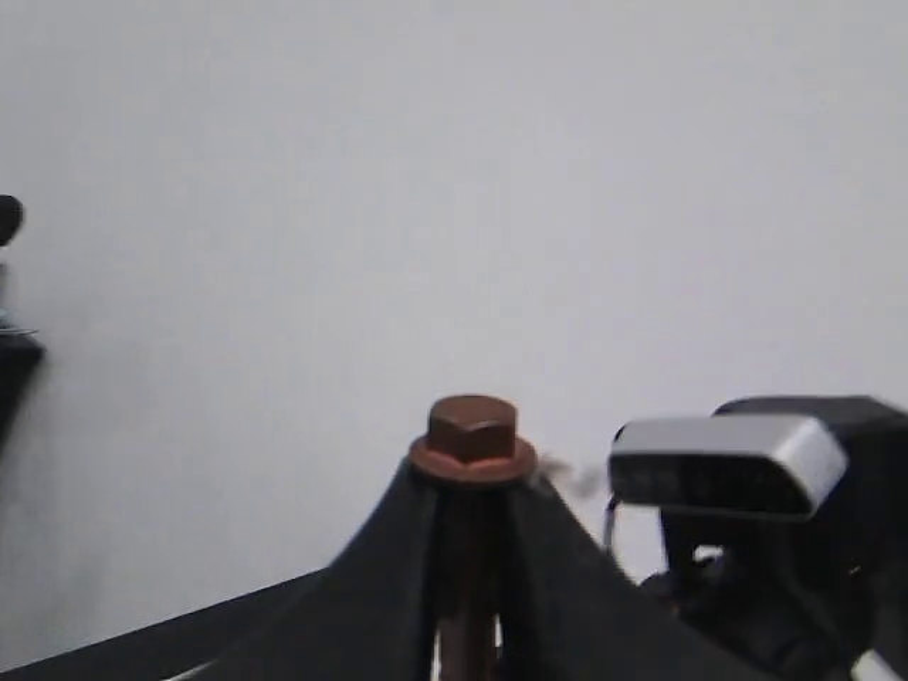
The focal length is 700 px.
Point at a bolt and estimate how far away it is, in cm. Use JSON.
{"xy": [471, 433], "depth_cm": 10.7}
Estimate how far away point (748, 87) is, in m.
0.59
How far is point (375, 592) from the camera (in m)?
0.07
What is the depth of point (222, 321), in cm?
81.0
